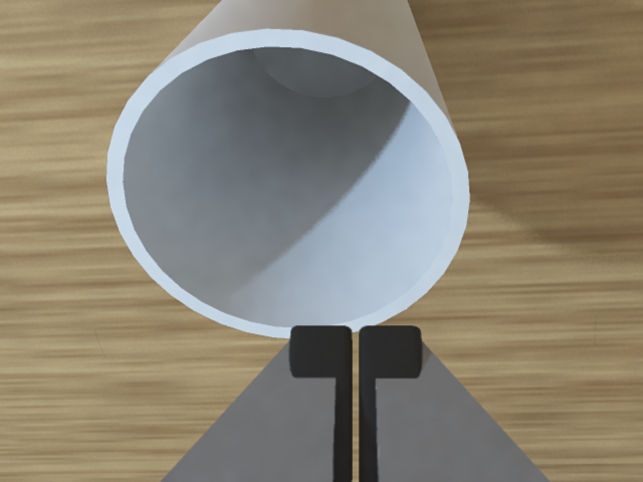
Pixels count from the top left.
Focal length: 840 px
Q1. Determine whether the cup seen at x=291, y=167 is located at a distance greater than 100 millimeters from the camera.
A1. yes

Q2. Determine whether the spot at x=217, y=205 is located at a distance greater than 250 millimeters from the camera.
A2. no

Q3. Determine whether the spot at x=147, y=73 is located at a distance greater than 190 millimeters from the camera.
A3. yes

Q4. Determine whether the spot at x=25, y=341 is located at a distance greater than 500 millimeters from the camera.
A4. no

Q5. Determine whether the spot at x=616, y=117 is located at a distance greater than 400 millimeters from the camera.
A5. no

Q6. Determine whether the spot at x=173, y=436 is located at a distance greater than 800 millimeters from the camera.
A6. no

